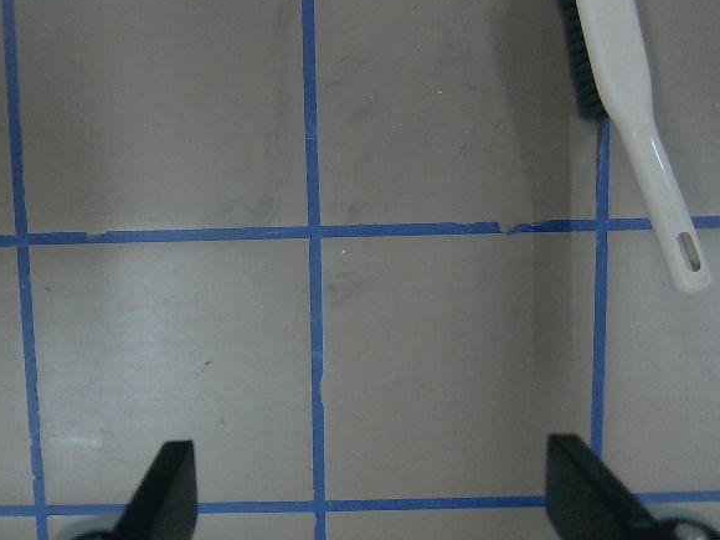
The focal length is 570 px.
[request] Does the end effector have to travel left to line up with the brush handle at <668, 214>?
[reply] No
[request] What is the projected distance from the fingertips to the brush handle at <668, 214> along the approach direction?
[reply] ~0.243 meters
